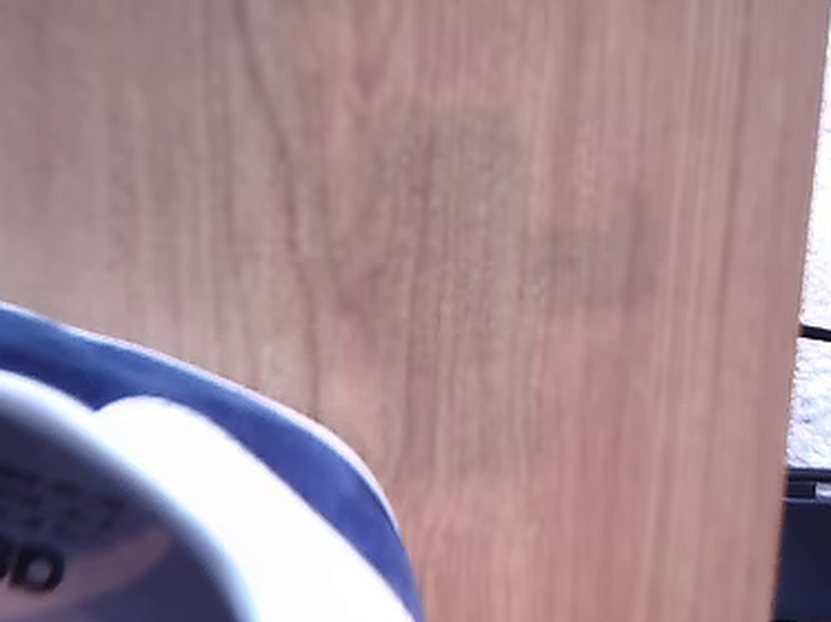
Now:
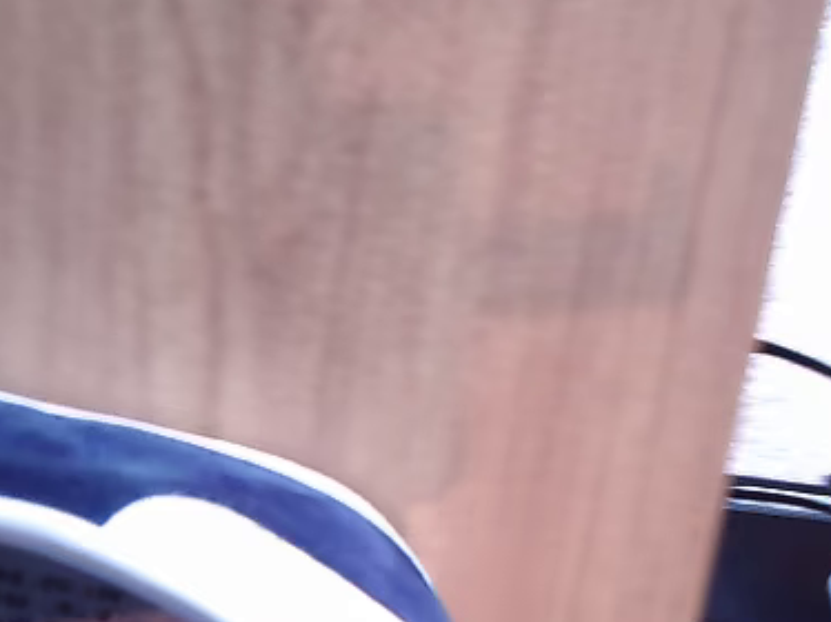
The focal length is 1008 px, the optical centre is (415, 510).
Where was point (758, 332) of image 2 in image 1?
[805, 319]
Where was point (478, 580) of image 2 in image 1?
[562, 563]
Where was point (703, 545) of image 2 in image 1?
[767, 514]
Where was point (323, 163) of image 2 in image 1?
[394, 207]
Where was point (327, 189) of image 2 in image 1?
[399, 230]
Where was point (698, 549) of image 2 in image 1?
[764, 519]
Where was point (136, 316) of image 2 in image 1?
[245, 355]
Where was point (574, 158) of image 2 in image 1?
[614, 179]
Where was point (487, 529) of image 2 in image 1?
[566, 516]
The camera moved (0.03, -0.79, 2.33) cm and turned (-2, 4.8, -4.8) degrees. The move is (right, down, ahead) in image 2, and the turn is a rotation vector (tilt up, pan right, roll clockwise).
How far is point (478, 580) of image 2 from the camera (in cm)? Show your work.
Match in image 1: (562, 563)
Lens distortion: small
With the camera's turn undone = (562, 563) rotated by (2, -4.8, 4.8) degrees = (473, 536)
Shift in y = 536 - 580 = -44 px
Pixels from centre = 536 - 510 = 26 px
Depth = (focal length * move down - pixels from centre * move ahead) / shift = (1008 * (-0.79) - 26 * 2.33) / (-44) = (-796.32 - 60.58) / (-44) = -856.9 / (-44) = 19.5 cm
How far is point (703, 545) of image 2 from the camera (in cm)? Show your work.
Match in image 1: (767, 514)
Lens distortion: small
With the camera's turn undone = (767, 514) rotated by (2, -4.8, 4.8) degrees = (675, 504)
Shift in y = 504 - 545 = -41 px
Pixels from centre = 504 - 510 = -6 px
Depth = (focal length * move down - pixels from centre * move ahead) / shift = (1008 * (-0.79) - (-6) * 2.33) / (-41) = (-796.32 - (-13.98)) / (-41) = -782.34 / (-41) = 19.1 cm
